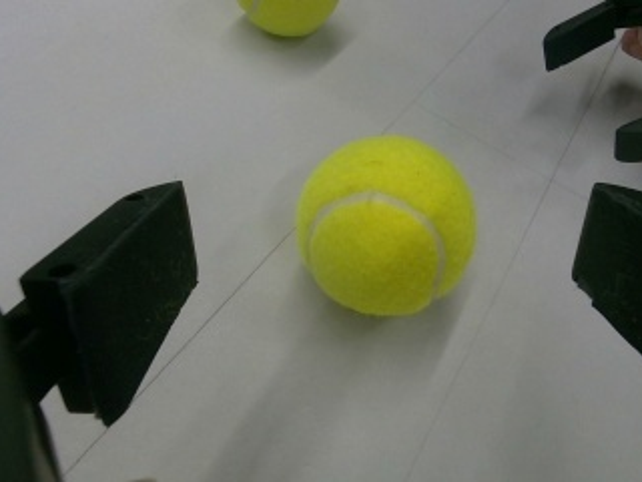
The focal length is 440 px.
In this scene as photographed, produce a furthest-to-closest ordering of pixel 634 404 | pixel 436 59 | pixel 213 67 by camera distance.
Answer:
pixel 436 59, pixel 213 67, pixel 634 404

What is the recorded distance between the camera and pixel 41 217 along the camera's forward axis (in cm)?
18.8

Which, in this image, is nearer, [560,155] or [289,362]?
[289,362]

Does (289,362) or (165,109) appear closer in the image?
(289,362)

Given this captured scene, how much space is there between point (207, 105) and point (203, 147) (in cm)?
3.1

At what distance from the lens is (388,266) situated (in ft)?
0.441

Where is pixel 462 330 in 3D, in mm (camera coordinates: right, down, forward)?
(59, 37, 178)

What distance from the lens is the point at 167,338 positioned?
6.46 inches

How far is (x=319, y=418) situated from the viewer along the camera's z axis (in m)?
0.153

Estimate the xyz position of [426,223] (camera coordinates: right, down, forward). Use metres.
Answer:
(0.033, -0.005, 0.133)

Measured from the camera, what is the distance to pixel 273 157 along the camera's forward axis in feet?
0.717

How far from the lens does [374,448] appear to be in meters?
0.149

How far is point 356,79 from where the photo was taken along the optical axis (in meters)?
0.262

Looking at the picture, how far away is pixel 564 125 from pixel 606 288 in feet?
0.730

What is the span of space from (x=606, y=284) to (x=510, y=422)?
99 millimetres

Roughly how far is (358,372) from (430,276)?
0.051m

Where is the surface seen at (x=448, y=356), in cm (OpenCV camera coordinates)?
(5.1, 4.6, 17.1)

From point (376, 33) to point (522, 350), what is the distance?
0.741 feet

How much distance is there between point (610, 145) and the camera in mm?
258

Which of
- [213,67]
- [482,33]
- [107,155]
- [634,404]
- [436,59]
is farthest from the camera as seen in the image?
[482,33]

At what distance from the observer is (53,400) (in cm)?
14.9

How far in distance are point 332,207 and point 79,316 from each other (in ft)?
0.286
